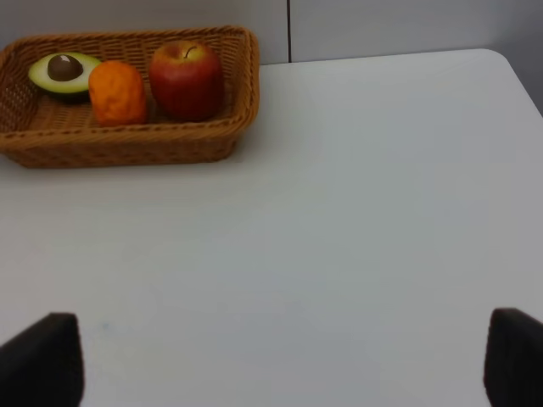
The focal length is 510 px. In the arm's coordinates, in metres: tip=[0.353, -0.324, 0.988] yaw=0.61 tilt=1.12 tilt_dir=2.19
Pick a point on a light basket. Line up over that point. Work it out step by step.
Light basket: pixel (127, 148)
Where the gripper would land: below the picture
Gap right in the picture ≈ -0.153 m
Gap up in the picture ≈ 0.333 m
Picture right, in the arm's axes = (cos(yaw), sin(yaw)) = (cos(0.61), sin(0.61)) = (0.820, 0.573)
Picture up, in the arm's axes = (-sin(yaw), cos(yaw)) = (-0.573, 0.820)
Move = gap right × picture right + gap up × picture up = -0.153 × (0.820, 0.573) + 0.333 × (-0.573, 0.820) = (-0.316, 0.185) m
New position = tip + move = (0.353, -0.324) + (-0.316, 0.185) = (0.037, -0.139) m
Length of the move = √((-0.316)² + 0.185²) = 0.366 m
Already lined up (within 0.02 m)? 0.366 ≥ 0.02, so no
